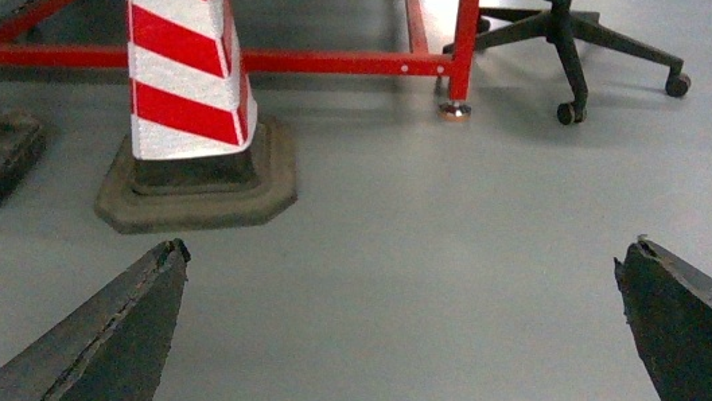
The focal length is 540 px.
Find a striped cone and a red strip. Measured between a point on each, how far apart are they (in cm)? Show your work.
Striped cone: at (199, 163), depth ≈ 98.3 cm
Red strip: at (160, 35), depth ≈ 88.4 cm
Gap in the image plane ≈ 21.8 cm
Depth gap = 98.3 - 88.4 = 9.9 cm
Distance = sqrt(gap in the image plane^2 + depth gap^2) = sqrt(21.8^2 + 9.9^2) = 23.9 cm
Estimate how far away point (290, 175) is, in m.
1.06
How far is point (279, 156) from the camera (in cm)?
110.8
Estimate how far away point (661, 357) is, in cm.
8.7
